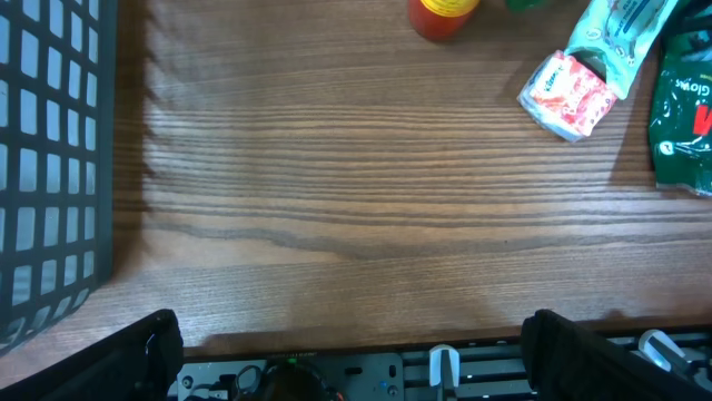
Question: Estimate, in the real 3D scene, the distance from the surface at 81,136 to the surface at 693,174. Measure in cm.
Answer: 53.8 centimeters.

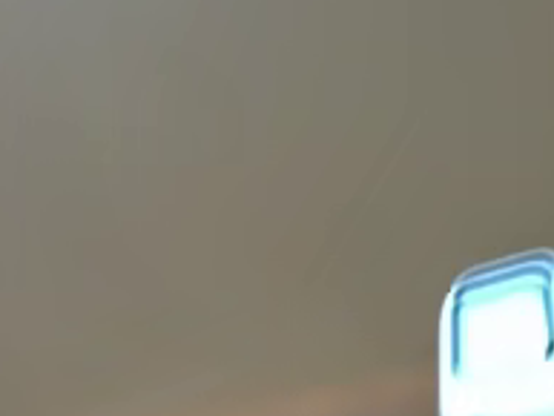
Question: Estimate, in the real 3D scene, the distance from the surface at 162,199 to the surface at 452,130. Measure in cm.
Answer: 24.2 centimeters.

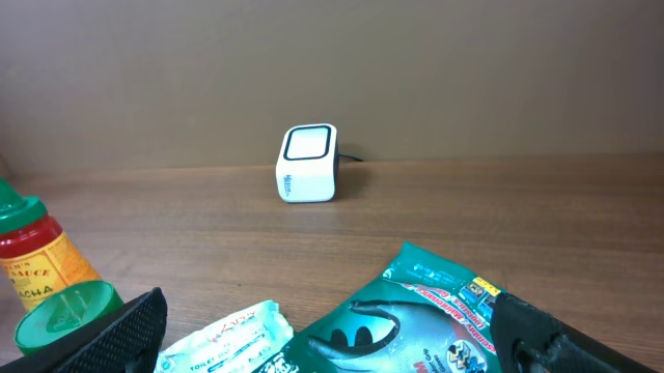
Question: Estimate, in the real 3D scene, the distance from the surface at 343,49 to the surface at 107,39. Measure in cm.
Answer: 45.3 centimeters.

